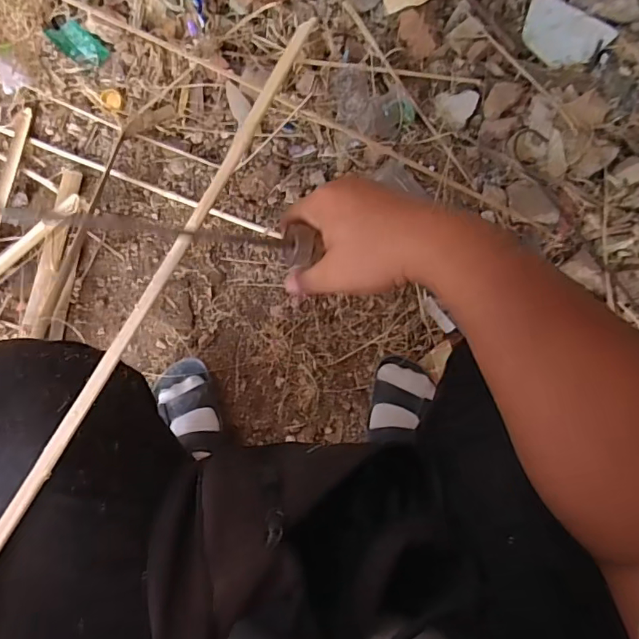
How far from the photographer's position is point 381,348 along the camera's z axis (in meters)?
0.79

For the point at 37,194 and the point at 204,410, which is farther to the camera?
the point at 37,194

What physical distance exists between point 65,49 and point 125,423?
79.4 centimetres

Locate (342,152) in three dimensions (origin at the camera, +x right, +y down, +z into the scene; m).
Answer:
(0.039, -0.296, 0.867)

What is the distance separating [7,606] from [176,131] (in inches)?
29.76

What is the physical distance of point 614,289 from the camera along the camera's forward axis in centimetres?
78.9

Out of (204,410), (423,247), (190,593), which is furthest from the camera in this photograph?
(204,410)

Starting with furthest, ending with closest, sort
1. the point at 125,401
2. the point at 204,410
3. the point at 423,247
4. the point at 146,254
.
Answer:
the point at 146,254, the point at 204,410, the point at 125,401, the point at 423,247

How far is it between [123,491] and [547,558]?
28.9 centimetres

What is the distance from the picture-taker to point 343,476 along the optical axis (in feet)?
1.10

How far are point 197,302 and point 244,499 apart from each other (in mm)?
520

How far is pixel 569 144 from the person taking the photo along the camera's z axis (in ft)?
2.80

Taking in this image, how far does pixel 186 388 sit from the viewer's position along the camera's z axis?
724 millimetres

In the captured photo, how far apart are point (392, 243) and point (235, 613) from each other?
8.78 inches

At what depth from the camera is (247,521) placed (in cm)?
30.5

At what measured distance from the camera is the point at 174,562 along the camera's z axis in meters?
0.29

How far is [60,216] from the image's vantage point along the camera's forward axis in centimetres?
78.1

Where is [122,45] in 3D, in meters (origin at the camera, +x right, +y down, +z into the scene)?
(-0.356, -0.495, 0.857)

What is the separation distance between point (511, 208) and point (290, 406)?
1.612ft

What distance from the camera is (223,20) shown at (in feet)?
2.86

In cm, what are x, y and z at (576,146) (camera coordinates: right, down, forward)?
(42.8, -29.0, 84.6)

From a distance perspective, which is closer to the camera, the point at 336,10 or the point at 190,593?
the point at 190,593

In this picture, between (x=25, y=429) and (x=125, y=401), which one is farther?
(x=125, y=401)
